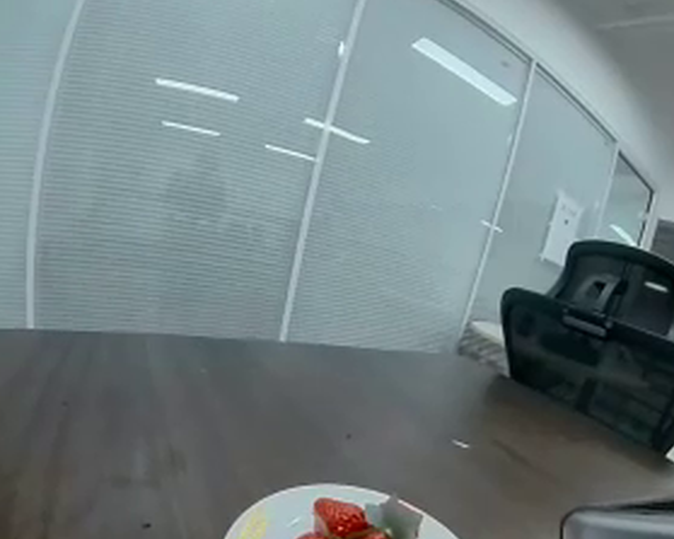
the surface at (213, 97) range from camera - 144.8 cm
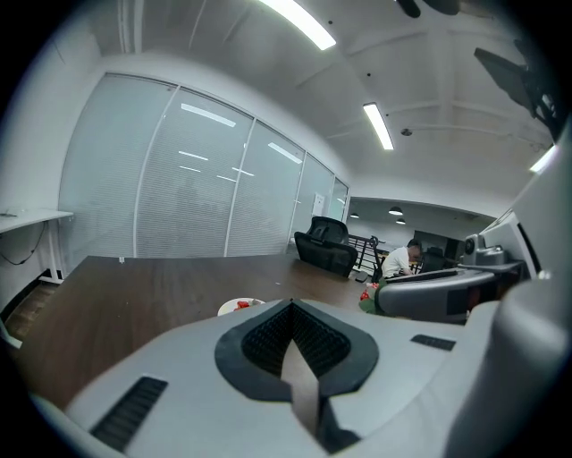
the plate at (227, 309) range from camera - 31.6 cm
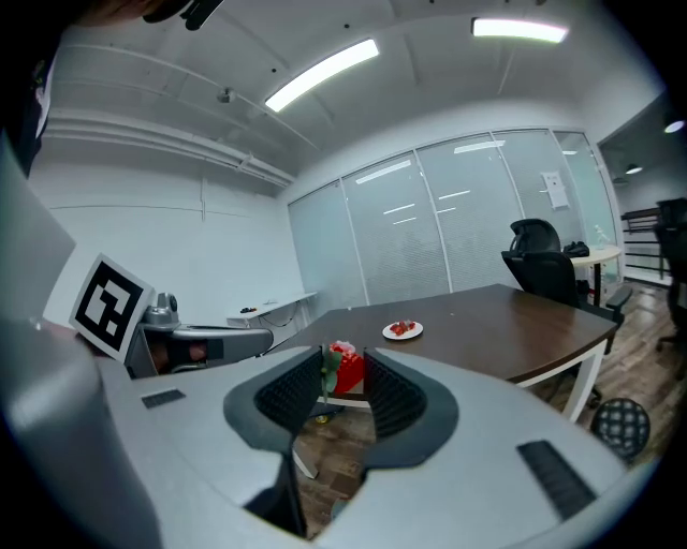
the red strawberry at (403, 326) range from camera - 57.9 cm
